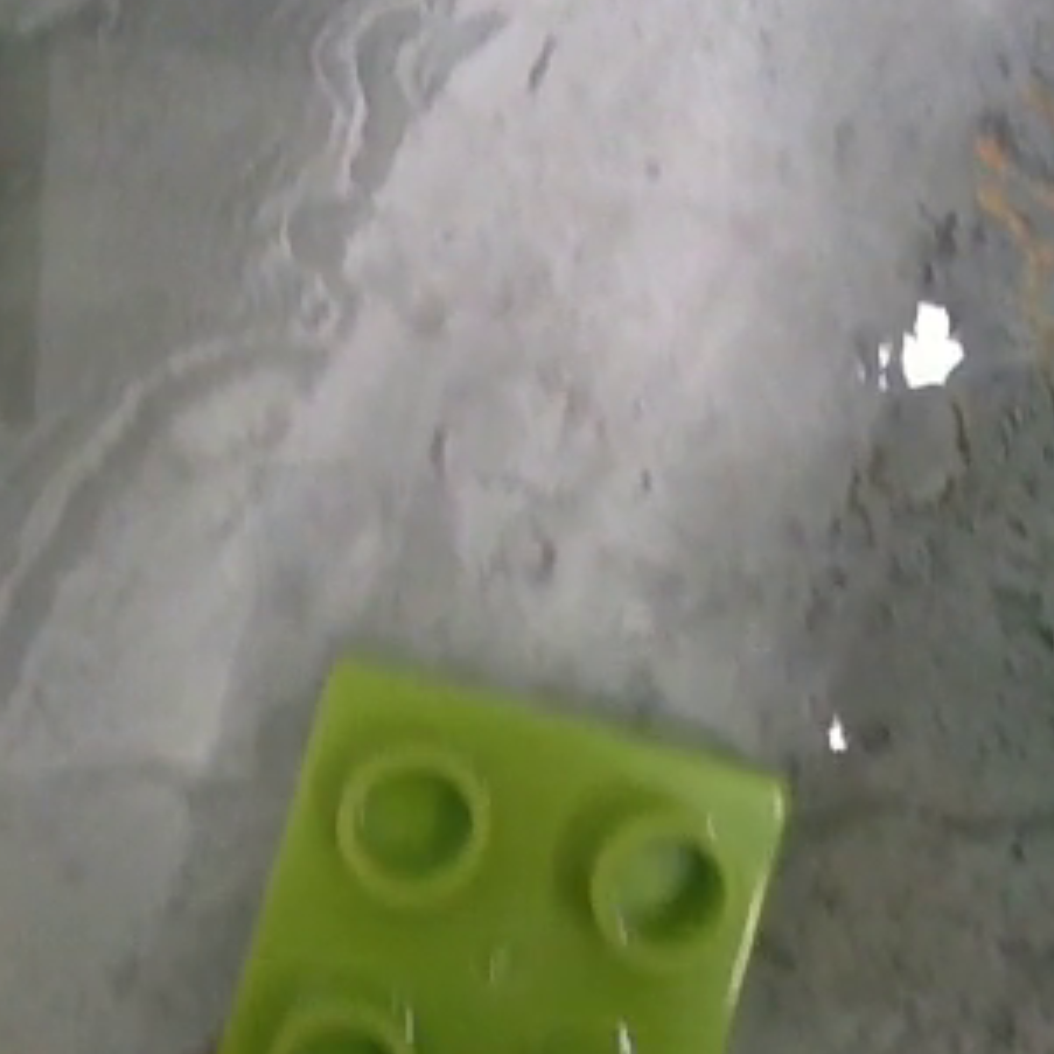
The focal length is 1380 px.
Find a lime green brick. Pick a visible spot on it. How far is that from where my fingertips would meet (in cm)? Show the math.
Where the fingertips would meet: at (561, 974), depth ≈ 9.3 cm
Lime green brick: at (481, 1013), depth ≈ 8.7 cm
Forward = object depth − fingertip depth = 8.7 − 9.3 = -0.6 cm
Right of the fingertips ≈ -0.5 cm
Down from the fingertips ≈ 0.0 cm
Distance = √(forward² + right² + down²) = √((-0.6)² + (-0.5)² + 0.0²) = 0.8 cm
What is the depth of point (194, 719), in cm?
10.6
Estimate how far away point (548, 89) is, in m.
0.111
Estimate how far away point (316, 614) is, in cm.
10.7
